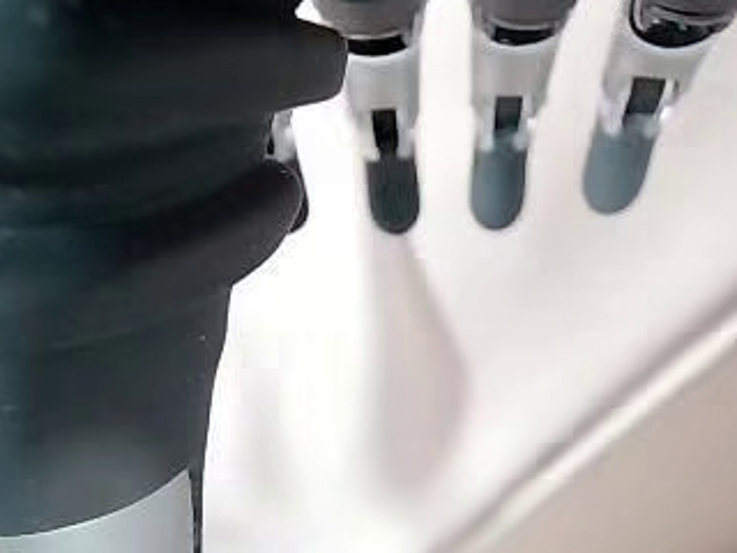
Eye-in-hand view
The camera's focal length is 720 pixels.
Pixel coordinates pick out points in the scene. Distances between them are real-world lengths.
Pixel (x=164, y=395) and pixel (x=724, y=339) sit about nineteen inches from each other.
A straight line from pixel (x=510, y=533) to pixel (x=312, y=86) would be nineteen inches long.
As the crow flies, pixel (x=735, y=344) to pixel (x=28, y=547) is nineteen inches.
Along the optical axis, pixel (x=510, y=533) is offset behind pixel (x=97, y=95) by seventeen inches.
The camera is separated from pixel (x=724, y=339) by eighteen inches.
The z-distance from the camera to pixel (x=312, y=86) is three inches.
